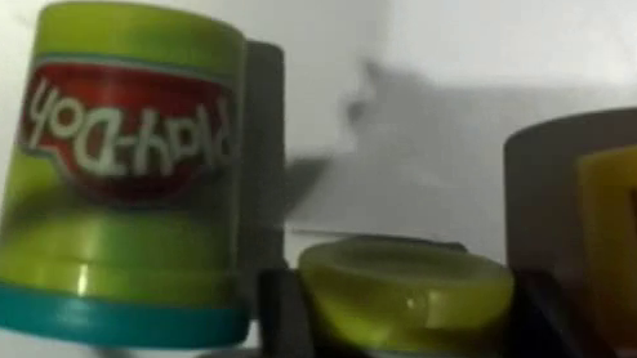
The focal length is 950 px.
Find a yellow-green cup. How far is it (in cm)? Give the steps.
Position in the image: (108, 271)
Edges: (105, 344), (116, 3)
Span in the image = sqrt((116 - 105)**2 + (344 - 3)**2) = 341 px
Real span ~ 5.5 cm
Distance = focal length * real span / span in the image = 950 * 5.5 / 341 = 15.3 cm
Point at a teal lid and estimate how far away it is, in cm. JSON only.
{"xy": [103, 322], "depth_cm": 14.9}
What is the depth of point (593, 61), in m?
0.19
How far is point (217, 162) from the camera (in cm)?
16.0
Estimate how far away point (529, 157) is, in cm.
18.9
